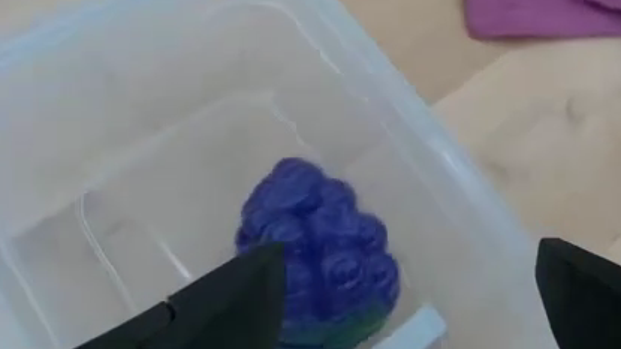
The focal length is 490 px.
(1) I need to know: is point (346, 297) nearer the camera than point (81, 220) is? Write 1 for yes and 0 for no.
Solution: 1
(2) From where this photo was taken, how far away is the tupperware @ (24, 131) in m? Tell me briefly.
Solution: The tupperware @ (24, 131) has a depth from the camera of 0.186 metres.
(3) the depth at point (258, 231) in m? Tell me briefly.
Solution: From the viewpoint of this photo, point (258, 231) is 0.151 metres away.
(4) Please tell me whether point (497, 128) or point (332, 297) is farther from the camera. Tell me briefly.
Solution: Of point (497, 128) and point (332, 297), the one sitting further away is point (497, 128).
